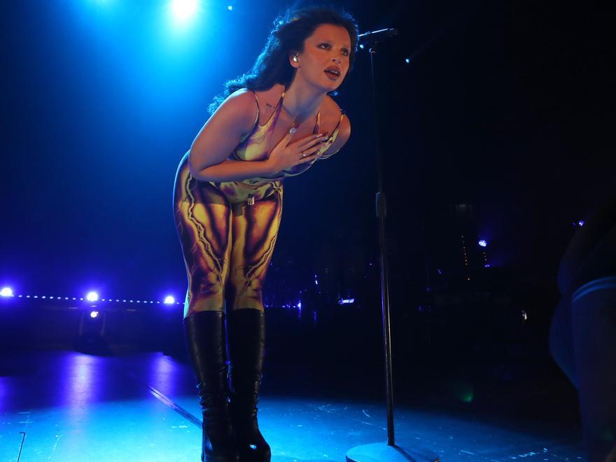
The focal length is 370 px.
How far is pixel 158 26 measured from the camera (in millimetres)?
4027

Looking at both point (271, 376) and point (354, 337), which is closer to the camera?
point (271, 376)

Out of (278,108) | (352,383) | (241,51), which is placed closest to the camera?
(278,108)

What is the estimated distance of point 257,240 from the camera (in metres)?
1.42

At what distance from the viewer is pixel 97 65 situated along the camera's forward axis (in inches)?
167

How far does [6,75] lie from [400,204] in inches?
219

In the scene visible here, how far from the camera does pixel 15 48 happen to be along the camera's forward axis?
399 cm

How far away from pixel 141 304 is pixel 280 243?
3488 millimetres

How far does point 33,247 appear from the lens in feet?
19.5

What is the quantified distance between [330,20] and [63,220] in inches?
237

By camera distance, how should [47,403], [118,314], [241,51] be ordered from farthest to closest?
[118,314]
[241,51]
[47,403]

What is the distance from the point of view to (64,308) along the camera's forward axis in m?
8.13

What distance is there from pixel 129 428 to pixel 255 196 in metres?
1.09

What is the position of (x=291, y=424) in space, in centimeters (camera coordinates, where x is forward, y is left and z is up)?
(173, 8, -90)

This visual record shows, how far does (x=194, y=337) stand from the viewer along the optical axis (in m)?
1.17

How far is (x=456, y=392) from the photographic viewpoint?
279 cm

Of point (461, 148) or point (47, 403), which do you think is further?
point (461, 148)

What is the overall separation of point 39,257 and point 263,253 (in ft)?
20.8

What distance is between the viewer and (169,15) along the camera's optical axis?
4.01 meters

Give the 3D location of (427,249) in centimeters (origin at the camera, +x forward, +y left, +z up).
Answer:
(660, -211, -33)

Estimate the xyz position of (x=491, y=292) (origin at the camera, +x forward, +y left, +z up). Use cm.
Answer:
(514, -253, -84)

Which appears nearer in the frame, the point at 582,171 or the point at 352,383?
the point at 352,383

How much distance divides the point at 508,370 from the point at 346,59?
4089mm
